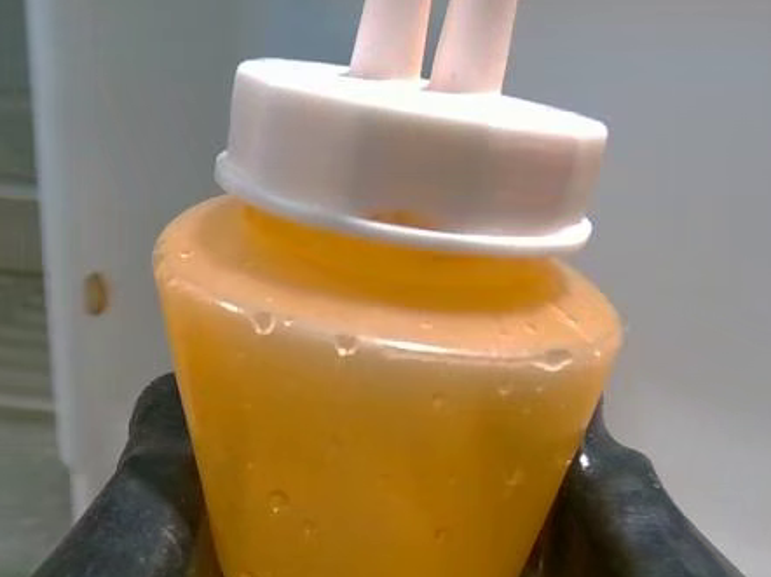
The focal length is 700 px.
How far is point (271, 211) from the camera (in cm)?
6.3
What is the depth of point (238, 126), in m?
0.065
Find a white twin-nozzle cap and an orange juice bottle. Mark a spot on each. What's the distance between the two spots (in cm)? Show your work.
White twin-nozzle cap: pixel (365, 147), depth ≈ 5.7 cm
Orange juice bottle: pixel (393, 354), depth ≈ 5.5 cm
Difference in the image plane ≈ 1.7 cm
Depth difference = 5.7 - 5.5 = 0.2 cm
Total distance = √(difference in the image plane² + depth difference²) = √(1.7² + 0.2²) = 1.7 cm
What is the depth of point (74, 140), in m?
0.177
